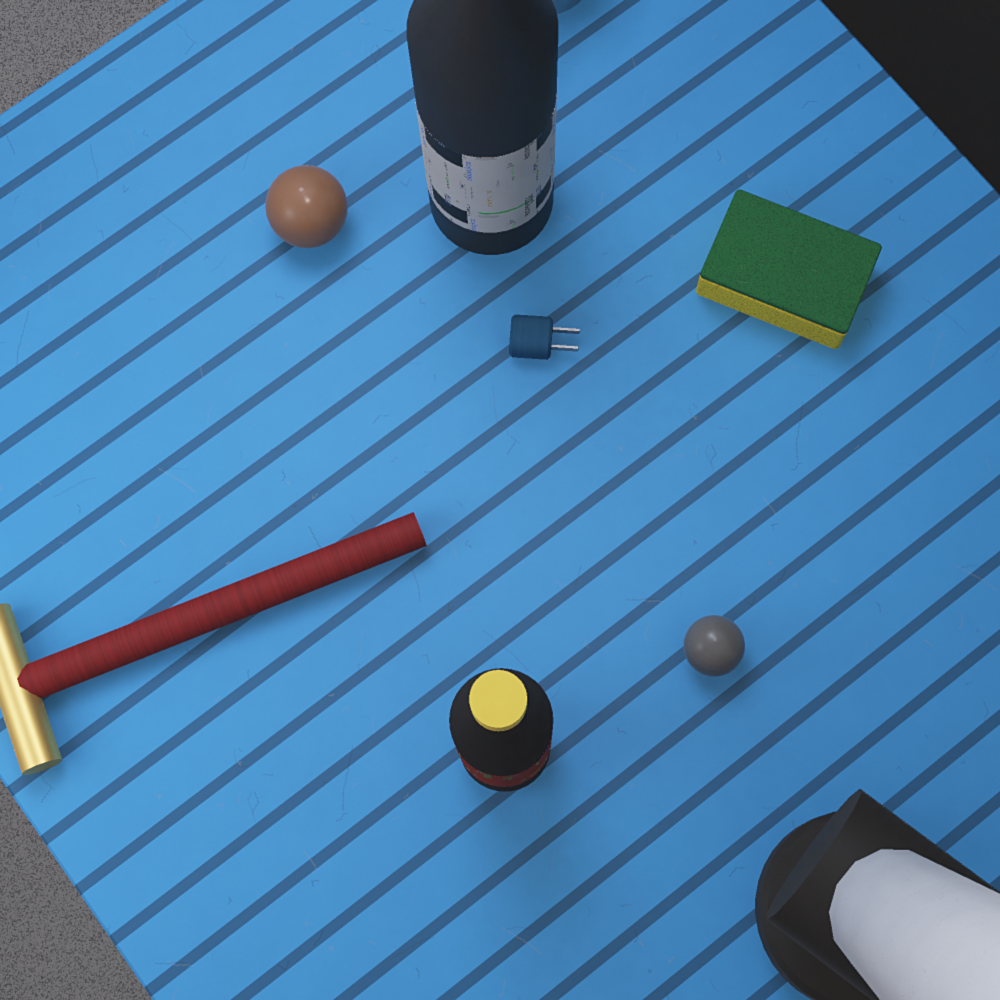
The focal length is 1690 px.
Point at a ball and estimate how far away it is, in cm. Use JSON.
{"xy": [714, 645], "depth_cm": 108.0}
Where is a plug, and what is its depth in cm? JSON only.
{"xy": [535, 337], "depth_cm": 114.9}
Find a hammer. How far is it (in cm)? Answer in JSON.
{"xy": [172, 631], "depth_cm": 110.4}
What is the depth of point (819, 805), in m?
1.09
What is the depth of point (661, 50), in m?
1.23
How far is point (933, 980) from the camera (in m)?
0.58
